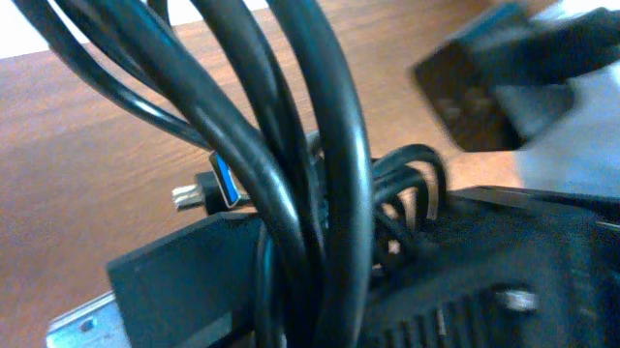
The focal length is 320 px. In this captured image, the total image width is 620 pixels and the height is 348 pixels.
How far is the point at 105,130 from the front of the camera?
0.382m

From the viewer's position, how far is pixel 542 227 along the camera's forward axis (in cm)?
8.3

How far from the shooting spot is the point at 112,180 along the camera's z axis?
354 mm

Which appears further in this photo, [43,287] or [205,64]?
[205,64]

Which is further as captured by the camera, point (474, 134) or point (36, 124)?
point (36, 124)

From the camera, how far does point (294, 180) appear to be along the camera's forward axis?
7.2cm

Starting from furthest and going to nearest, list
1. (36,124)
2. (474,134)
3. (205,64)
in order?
(205,64)
(36,124)
(474,134)

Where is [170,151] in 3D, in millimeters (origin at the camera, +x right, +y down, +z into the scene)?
(-174, -29, 387)

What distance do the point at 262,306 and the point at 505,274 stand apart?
0.065 m

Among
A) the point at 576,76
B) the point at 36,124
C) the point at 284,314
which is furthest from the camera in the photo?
the point at 36,124

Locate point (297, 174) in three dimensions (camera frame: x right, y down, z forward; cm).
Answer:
(-0.3, 0.0, 7.2)

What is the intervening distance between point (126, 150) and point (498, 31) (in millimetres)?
396

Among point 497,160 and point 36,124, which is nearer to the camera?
point 36,124

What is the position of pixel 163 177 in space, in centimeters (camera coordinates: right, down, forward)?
(-17.3, 0.3, 36.8)

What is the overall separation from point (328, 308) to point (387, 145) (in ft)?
1.387

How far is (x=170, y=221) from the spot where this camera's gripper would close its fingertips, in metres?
0.293

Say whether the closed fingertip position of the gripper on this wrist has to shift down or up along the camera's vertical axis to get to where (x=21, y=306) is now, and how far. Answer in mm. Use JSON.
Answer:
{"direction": "down", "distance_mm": 85}

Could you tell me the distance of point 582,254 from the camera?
0.082m

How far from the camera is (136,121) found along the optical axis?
15.62 inches

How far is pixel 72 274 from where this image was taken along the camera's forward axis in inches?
11.82

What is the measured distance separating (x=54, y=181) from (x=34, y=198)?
0.025 meters

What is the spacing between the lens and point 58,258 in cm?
30.4

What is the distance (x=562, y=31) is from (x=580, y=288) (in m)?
0.070

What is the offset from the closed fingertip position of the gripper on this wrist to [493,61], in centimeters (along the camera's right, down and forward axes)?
(5.7, -6.9, 0.1)

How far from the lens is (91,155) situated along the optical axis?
0.362 meters

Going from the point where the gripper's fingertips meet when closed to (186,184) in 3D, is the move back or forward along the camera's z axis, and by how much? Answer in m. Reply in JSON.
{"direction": "forward", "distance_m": 0.274}

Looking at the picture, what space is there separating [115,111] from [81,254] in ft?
0.602
